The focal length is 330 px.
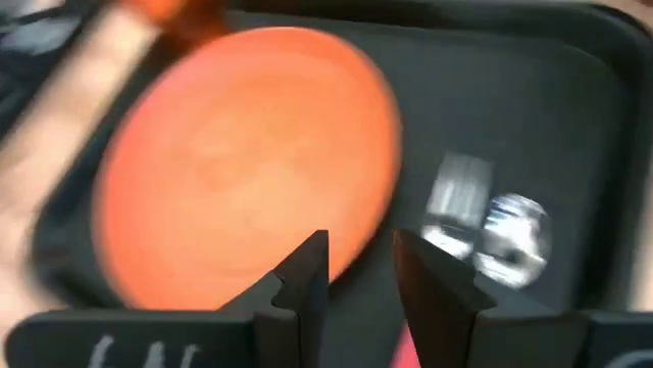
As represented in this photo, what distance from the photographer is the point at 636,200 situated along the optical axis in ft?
0.60

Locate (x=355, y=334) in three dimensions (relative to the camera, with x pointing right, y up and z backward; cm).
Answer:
(1.8, -9.7, -21.3)

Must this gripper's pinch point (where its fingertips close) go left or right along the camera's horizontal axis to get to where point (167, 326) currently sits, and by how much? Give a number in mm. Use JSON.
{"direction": "left", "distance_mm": 27}

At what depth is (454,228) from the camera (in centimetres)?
21.4

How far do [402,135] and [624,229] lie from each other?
0.14m

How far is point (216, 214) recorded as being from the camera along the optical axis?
0.26 metres

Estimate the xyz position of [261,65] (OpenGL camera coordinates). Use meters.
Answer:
(-0.058, 0.105, -0.289)

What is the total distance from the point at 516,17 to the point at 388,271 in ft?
0.70

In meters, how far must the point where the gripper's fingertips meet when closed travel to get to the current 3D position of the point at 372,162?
0.13

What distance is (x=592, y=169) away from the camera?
0.653 ft

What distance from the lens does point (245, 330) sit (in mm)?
34

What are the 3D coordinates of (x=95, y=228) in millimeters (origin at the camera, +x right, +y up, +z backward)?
(-218, -40, -305)

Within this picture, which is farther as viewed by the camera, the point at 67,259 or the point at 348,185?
the point at 67,259

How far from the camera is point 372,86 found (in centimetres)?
23.7

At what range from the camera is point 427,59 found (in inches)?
10.28

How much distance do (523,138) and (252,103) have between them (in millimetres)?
214

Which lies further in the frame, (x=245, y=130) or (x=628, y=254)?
(x=245, y=130)

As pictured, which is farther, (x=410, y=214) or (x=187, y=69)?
(x=187, y=69)

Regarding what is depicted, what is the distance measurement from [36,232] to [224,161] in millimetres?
185

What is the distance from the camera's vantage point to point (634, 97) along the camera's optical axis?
0.657 ft

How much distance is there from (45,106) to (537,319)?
1.734 feet

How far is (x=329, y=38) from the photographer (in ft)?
0.83

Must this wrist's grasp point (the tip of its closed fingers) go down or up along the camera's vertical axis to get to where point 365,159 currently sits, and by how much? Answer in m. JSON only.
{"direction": "up", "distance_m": 0.037}

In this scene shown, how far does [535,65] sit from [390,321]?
0.671 ft

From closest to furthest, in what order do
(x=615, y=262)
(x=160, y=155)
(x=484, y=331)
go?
(x=484, y=331) < (x=615, y=262) < (x=160, y=155)

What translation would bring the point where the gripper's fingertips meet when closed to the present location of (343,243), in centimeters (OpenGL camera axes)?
(0.0, -2.0, -10.8)

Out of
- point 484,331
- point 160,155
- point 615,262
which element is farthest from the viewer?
point 160,155
